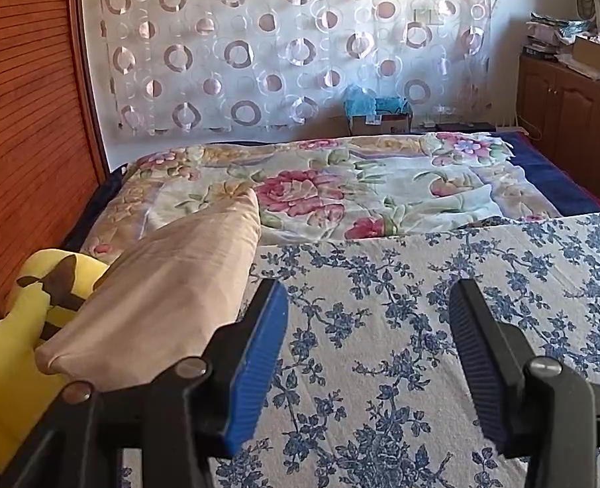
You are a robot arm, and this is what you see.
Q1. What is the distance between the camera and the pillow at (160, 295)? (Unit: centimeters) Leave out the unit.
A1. 35.8

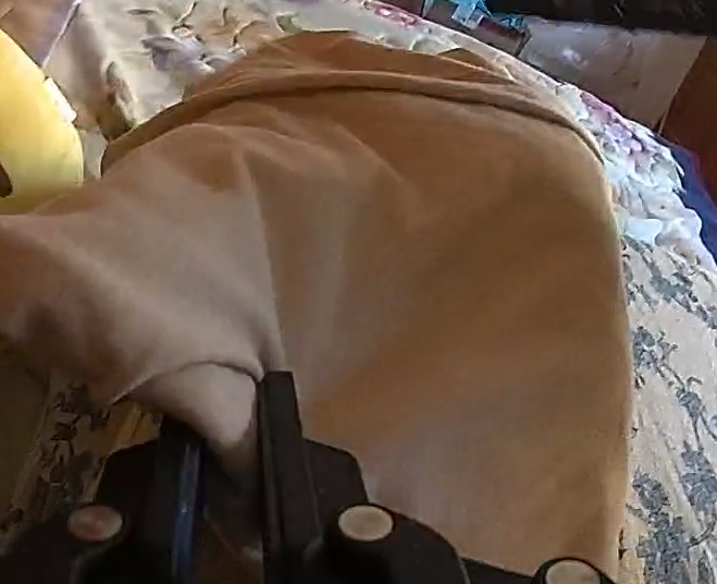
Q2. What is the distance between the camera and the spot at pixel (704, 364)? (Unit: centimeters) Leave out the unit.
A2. 25.4

